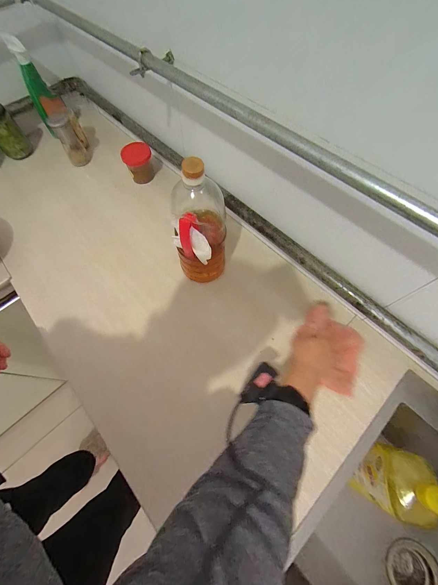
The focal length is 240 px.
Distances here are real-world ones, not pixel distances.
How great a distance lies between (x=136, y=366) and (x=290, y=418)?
319 mm

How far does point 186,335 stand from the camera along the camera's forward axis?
0.54 m

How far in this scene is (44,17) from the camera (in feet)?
2.08

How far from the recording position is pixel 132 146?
673 millimetres

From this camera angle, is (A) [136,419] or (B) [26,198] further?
(B) [26,198]

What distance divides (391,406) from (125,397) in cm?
51.3

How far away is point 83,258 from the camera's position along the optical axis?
63.6 cm

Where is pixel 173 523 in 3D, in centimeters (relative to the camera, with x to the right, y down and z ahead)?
(-4.3, 21.0, 22.8)

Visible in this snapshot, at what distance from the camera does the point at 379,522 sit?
580 millimetres

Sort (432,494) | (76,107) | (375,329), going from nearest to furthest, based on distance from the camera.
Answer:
1. (432,494)
2. (375,329)
3. (76,107)

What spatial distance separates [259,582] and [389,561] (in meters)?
0.57

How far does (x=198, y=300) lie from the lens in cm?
57.2

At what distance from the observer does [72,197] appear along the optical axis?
2.560 feet

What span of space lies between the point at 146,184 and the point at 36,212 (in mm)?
401

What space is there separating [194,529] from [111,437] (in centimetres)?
30.9

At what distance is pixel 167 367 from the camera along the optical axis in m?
0.51

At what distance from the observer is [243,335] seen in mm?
538

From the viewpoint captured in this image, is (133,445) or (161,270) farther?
(161,270)

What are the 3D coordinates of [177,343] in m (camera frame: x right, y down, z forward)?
(-0.094, 0.110, 0.529)

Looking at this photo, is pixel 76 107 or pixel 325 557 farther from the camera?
pixel 76 107

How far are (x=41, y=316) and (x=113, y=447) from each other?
335 millimetres

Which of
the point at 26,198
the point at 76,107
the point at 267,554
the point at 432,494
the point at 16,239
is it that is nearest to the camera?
the point at 267,554

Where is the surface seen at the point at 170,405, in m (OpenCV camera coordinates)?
(-0.099, 0.222, 0.482)
